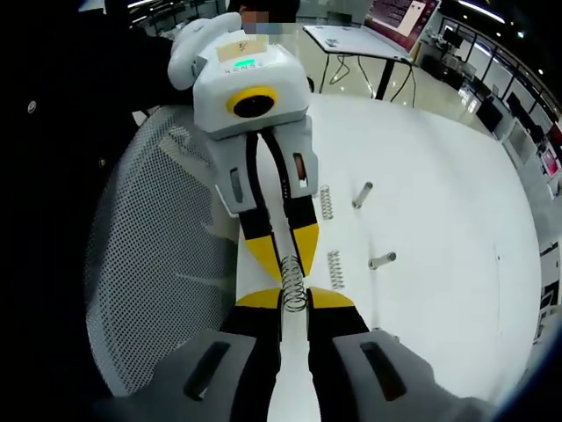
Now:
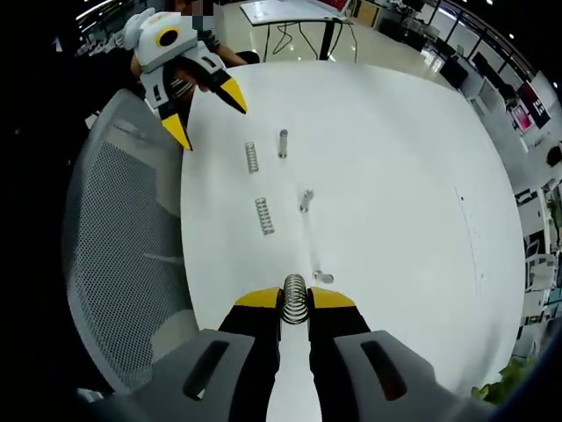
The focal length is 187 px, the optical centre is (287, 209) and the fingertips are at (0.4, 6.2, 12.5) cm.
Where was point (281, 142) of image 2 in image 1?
[361, 193]
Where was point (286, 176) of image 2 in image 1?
[360, 229]
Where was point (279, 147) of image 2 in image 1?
[356, 196]
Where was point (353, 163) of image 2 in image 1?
[420, 223]
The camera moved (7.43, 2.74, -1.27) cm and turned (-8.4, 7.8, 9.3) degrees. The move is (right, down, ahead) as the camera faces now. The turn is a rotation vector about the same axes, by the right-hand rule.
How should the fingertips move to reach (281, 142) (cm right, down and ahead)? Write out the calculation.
Same point in image 1: (361, 193)
Lens distortion: too large to triangulate
Depth ≈ 26.2 cm
Right of the camera ≈ -1.0 cm
Down from the camera ≈ -9.8 cm
From the fingertips = (right, down, depth) - fingertips = (-1.0, -9.8, 26.2) - (0.4, 6.2, 12.5) = (-1.4, -16.0, 13.7) cm
Is that point where the fingertips would close? no
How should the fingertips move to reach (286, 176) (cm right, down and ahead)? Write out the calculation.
Same point in image 1: (360, 229)
Lens distortion: too large to triangulate
Depth ≈ 28.9 cm
Right of the camera = (x - centre x) * depth / focal length = (286 - 287) * 28.9 / 187 = -0.2 cm
Down from the camera = (y - centre y) * depth / focal length = (176 - 209) * 28.9 / 187 = -5.1 cm
From the fingertips = (right, down, depth) - fingertips = (-0.2, -5.1, 28.9) - (0.4, 6.2, 12.5) = (-0.6, -11.3, 16.4) cm
Is that point where the fingertips would close? no
